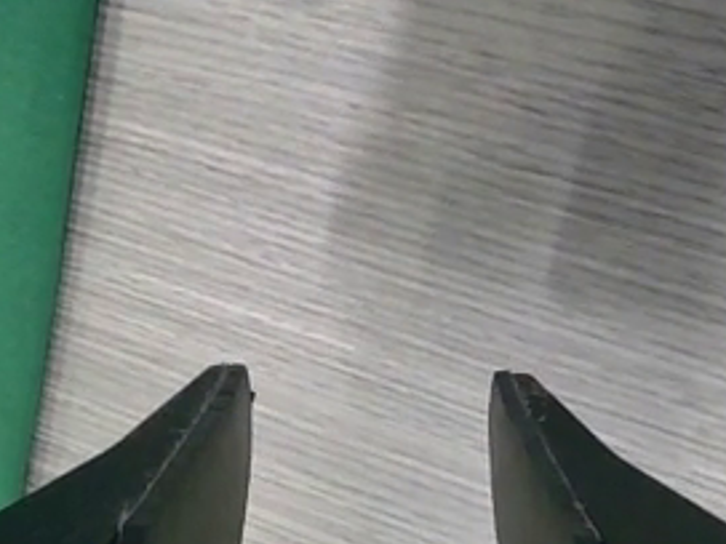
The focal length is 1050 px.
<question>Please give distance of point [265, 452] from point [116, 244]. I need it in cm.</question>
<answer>approximately 5.0 centimeters</answer>
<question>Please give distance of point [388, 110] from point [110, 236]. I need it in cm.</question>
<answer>approximately 6.3 centimeters</answer>
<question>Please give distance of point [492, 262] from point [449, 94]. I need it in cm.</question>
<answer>approximately 2.8 centimeters</answer>
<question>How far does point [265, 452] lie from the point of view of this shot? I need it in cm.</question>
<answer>approximately 20.5 centimeters</answer>
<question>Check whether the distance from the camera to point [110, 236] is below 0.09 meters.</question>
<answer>no</answer>
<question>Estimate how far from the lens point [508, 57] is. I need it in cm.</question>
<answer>approximately 15.0 centimeters</answer>
